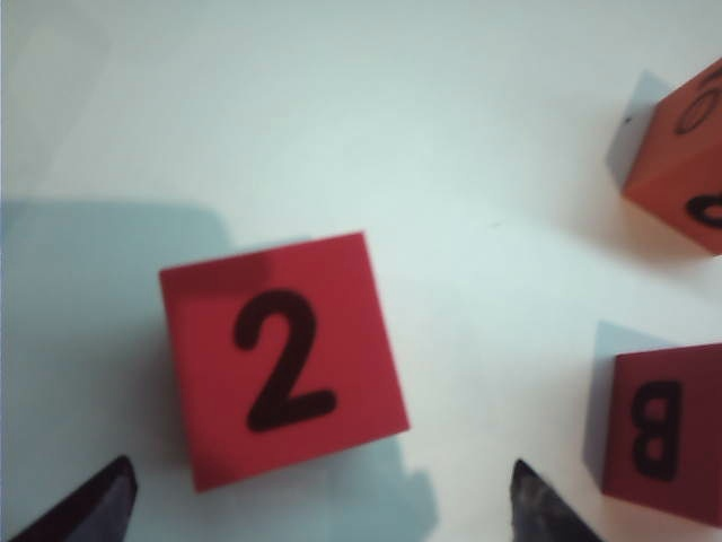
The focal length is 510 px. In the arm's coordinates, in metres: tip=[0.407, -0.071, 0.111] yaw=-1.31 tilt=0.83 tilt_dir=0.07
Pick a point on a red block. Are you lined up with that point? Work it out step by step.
Red block: at (282, 352)
Where the gripper would land if lowered vertically: (307, 469)
Error right in the image ≈ -0.008 m
Error up in the image ≈ 0.025 m
Image right, in the arm's axes = (cos(yaw), sin(yaw)) = (cos(-1.31), sin(-1.31)) = (0.258, -0.966)
Image up, in the arm's axes = (-sin(yaw), cos(yaw)) = (0.966, 0.258)
Move = error right × image right + error up × image up = -0.008 × (0.258, -0.966) + 0.025 × (0.966, 0.258) = (0.022, 0.014) m
Target = tip + move = (0.407, -0.071) + (0.022, 0.014) = (0.429, -0.057) m
Distance to move = √(0.022² + 0.014²) = 0.026 m
Lined up (within 0.02 m)? 0.026 ≥ 0.02, so no
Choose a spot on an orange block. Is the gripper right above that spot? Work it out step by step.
Orange block: at (675, 177)
Where the gripper would land if lowered vertically: (307, 469)
Error right in the image ≈ 0.130 m
Error up in the image ≈ 0.100 m
Image right, in the arm's axes = (cos(yaw), sin(yaw)) = (cos(-1.31), sin(-1.31)) = (0.258, -0.966)
Image up, in the arm's axes = (-sin(yaw), cos(yaw)) = (0.966, 0.258)
Move = error right × image right + error up × image up = 0.130 × (0.258, -0.966) + 0.100 × (0.966, 0.258) = (0.130, -0.100) m
Target = tip + move = (0.407, -0.071) + (0.130, -0.100) = (0.537, -0.171) m
Distance to move = √(0.130² + (-0.100)²) = 0.164 m
Lined up (within 0.02 m)? 0.164 ≥ 0.02, so no
